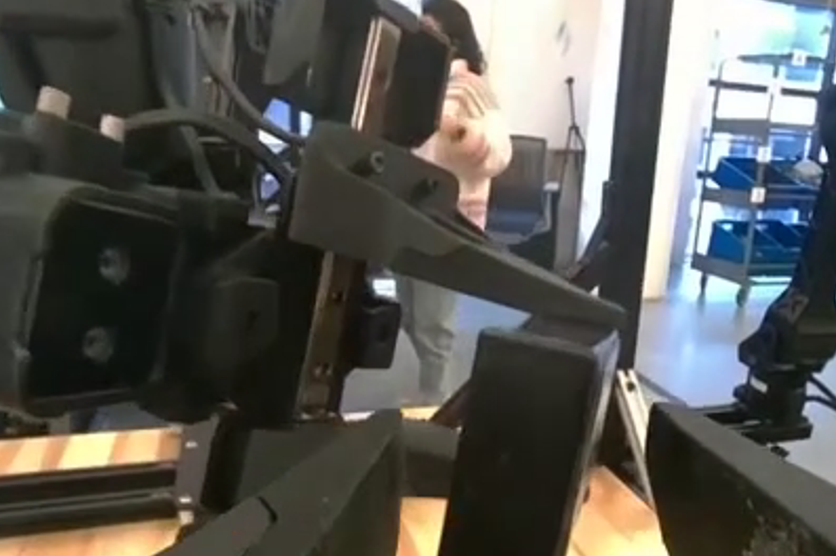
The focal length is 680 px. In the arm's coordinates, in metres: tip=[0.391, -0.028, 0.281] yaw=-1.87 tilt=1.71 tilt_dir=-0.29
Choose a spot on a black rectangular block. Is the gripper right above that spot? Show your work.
Black rectangular block: pixel (521, 458)
Going straight down, the gripper lands at: (533, 460)
Gap right in the picture ≈ -0.002 m
Gap up in the picture ≈ 0.003 m
Picture right, in the arm's axes = (cos(yaw), sin(yaw)) = (cos(-1.87), sin(-1.87)) = (-0.295, -0.956)
Picture up, in the arm's axes = (-sin(yaw), cos(yaw)) = (0.956, -0.295)
Move = gap right × picture right + gap up × picture up = -0.002 × (-0.295, -0.956) + 0.003 × (0.956, -0.295) = (0.003, 0.001) m
New position = tip + move = (0.391, -0.028) + (0.003, 0.001) = (0.394, -0.027) m
Length of the move = √(0.003² + 0.001²) = 0.003 m
Lined up (within 0.02 m)? 0.003 < 0.02, so yes
